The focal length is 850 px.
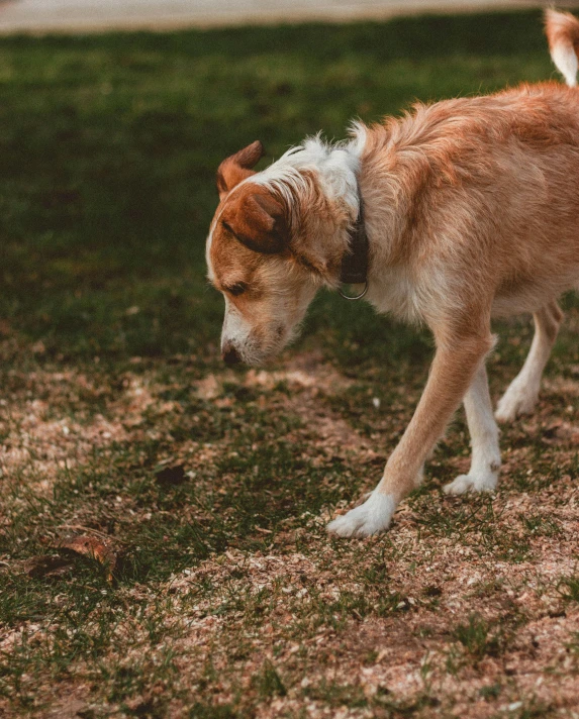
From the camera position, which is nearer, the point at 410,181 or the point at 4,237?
the point at 410,181

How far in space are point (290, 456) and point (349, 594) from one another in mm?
1320

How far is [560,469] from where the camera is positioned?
4.31 m

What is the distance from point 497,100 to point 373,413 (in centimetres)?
197

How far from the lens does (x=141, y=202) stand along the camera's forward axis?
8.28 metres

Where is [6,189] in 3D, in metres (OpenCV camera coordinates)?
(-2.72, -1.64, 8.21)

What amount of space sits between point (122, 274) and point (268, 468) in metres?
3.19

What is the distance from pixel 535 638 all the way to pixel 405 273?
64.9 inches

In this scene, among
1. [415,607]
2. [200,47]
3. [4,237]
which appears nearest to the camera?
[415,607]

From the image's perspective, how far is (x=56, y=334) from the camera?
20.2 ft

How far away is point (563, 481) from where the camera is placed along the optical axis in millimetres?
4203

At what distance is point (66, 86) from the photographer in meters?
10.8

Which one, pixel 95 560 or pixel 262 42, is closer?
pixel 95 560

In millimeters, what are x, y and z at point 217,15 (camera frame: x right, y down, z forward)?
(-1309, -6276, 15594)

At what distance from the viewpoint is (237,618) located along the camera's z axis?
3387 mm

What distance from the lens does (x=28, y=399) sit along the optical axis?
536cm

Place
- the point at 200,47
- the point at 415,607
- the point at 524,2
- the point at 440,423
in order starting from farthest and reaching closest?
the point at 524,2, the point at 200,47, the point at 440,423, the point at 415,607

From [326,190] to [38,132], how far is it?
260 inches

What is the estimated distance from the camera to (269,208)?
3641 millimetres

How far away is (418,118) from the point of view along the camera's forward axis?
4.03 metres

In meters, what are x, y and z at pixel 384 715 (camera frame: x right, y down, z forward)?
(0.31, 1.16, 2.79)

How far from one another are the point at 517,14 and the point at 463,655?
13.4 metres

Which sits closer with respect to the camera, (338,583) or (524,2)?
(338,583)
